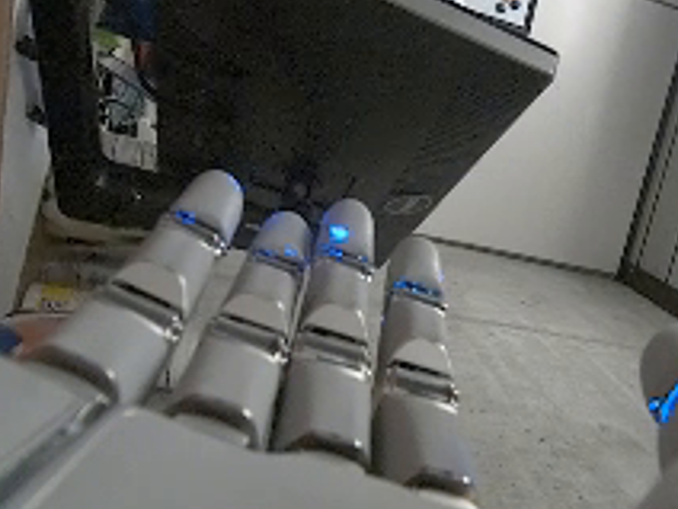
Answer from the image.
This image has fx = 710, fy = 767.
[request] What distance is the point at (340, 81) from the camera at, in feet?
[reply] 2.4 feet, roughly.
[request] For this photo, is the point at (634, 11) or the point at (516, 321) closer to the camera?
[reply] The point at (516, 321) is the nearer one.
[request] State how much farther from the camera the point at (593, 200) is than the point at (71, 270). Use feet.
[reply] About 4.5 feet further away.
